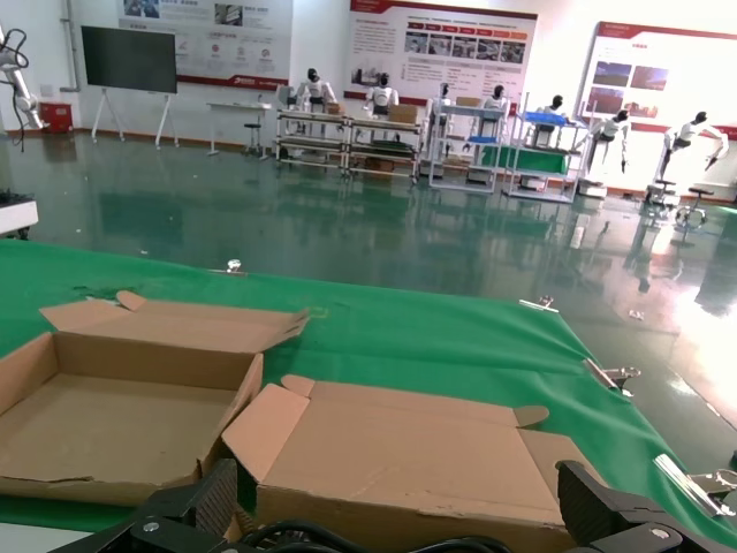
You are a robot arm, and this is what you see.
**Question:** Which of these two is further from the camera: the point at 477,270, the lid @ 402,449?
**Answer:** The point at 477,270.

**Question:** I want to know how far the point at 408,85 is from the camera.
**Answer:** Approximately 5.89 meters.

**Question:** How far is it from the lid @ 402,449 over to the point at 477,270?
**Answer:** Approximately 2.97 meters.

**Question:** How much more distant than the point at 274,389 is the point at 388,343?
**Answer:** Approximately 0.19 meters.

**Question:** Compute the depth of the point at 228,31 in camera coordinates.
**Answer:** Approximately 5.57 meters.

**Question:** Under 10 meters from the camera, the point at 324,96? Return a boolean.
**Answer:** True

